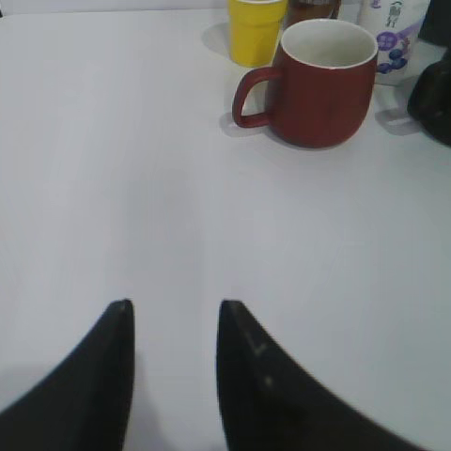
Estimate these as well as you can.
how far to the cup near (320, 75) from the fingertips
310 mm
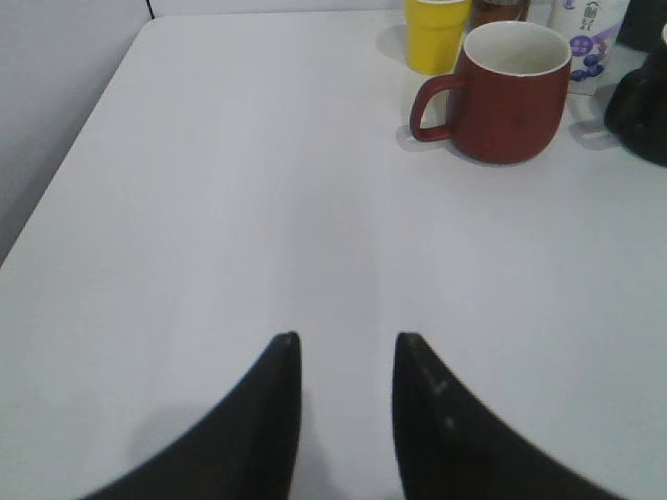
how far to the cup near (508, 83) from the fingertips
306 mm
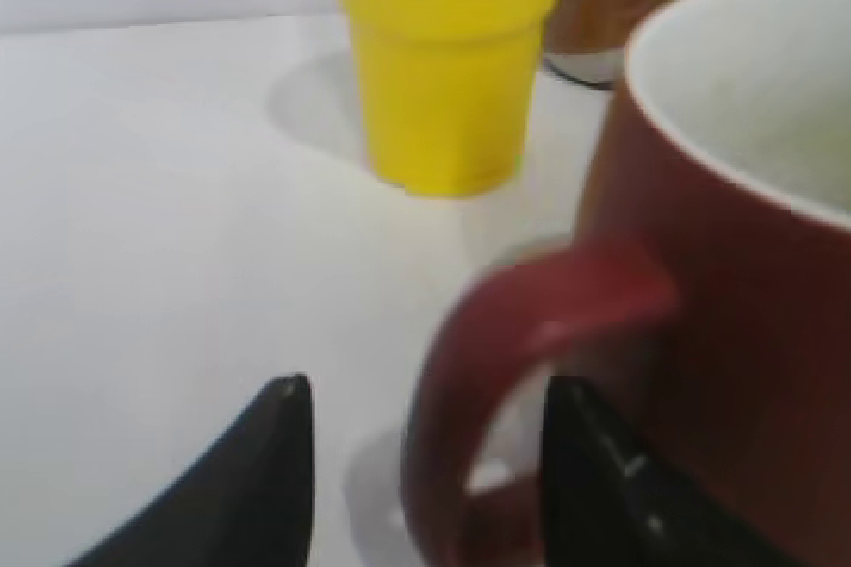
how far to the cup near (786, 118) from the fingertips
98 mm
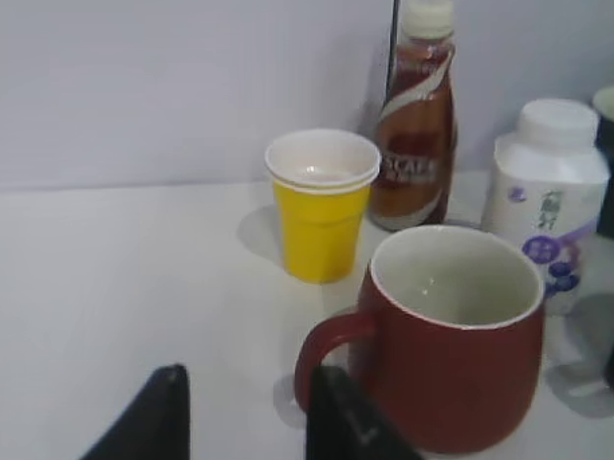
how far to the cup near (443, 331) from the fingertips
183 mm
